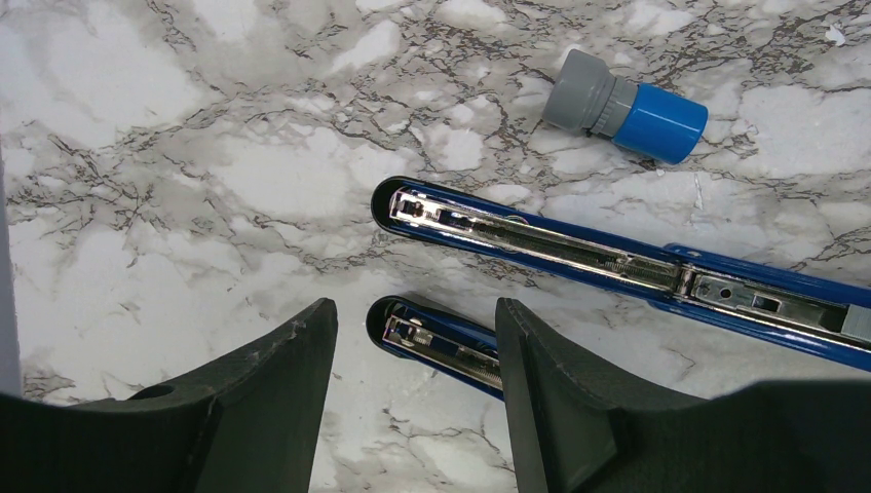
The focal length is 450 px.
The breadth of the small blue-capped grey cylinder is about 1.0 inches.
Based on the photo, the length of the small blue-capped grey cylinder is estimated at 2.5 inches.
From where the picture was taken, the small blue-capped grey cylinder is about 7.3 inches away.
